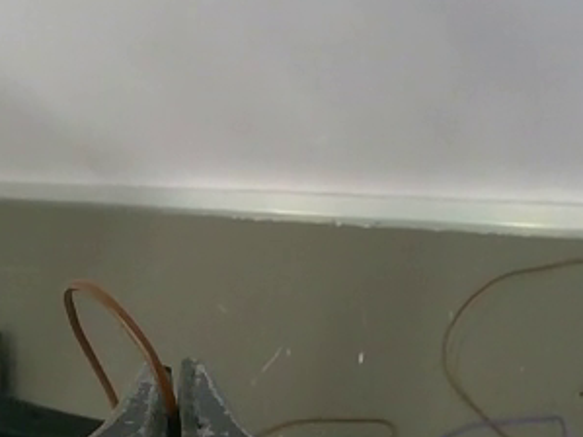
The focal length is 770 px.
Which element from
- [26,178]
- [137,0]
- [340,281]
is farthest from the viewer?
[26,178]

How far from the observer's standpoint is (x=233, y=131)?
66.6 centimetres

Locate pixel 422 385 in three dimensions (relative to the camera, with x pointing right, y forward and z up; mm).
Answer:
(98, 590, -127)

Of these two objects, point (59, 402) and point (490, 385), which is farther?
point (59, 402)

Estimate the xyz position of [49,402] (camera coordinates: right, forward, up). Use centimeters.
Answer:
(-22.9, 69.5, -17.5)

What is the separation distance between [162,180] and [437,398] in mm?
358

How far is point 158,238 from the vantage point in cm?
74.6

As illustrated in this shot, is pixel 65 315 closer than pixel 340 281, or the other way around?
pixel 340 281

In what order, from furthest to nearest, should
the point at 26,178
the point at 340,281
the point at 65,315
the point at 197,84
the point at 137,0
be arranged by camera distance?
1. the point at 26,178
2. the point at 65,315
3. the point at 340,281
4. the point at 197,84
5. the point at 137,0

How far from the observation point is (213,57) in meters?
0.580

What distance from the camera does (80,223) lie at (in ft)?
2.603

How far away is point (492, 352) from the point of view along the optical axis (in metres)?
0.586

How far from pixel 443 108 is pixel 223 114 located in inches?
7.18

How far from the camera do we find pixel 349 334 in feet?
2.069

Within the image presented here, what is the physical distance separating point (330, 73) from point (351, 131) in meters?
0.073

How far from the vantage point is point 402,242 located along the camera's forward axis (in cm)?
65.6

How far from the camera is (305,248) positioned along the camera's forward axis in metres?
0.686

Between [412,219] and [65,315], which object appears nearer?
[412,219]

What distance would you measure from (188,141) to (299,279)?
0.163 meters

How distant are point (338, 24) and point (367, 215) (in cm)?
21.3

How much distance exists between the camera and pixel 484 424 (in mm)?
562

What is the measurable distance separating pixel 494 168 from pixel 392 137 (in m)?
0.083

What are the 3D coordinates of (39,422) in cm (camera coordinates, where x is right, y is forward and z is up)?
(-10.6, 30.9, -8.6)
